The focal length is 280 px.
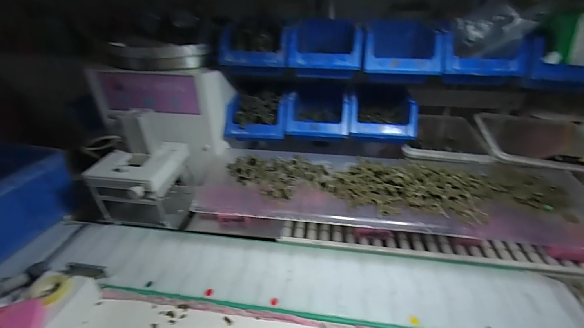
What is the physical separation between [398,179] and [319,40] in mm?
371

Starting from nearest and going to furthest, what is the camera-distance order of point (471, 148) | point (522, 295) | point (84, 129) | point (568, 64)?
1. point (522, 295)
2. point (568, 64)
3. point (471, 148)
4. point (84, 129)

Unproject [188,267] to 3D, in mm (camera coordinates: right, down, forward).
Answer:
(-164, 165, 448)

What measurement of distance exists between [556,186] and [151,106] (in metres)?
0.729

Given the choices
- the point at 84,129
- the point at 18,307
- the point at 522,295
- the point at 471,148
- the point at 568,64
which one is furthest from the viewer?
the point at 84,129

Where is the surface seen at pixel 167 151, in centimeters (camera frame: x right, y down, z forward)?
(-23.8, -2.4, 54.3)

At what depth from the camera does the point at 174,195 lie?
0.608m

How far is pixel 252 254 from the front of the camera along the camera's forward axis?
46.1 centimetres

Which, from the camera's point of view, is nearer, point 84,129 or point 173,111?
point 173,111

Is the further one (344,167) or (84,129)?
(84,129)

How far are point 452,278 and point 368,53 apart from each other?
0.382 metres

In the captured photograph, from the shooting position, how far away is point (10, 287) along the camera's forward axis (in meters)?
0.402

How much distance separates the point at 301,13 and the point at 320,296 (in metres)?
0.691

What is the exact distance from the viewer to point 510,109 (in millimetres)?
646

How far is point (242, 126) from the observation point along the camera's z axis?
1.911 ft

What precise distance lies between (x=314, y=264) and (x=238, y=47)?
1.307ft

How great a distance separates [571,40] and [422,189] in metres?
0.328

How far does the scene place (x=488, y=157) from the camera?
0.508 m

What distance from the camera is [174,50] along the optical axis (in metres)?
0.555

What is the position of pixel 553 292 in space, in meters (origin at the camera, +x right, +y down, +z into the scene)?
(0.381, 0.188, 0.413)

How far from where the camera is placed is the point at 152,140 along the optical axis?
538 millimetres

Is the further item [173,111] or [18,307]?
[173,111]

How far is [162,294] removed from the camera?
414 mm
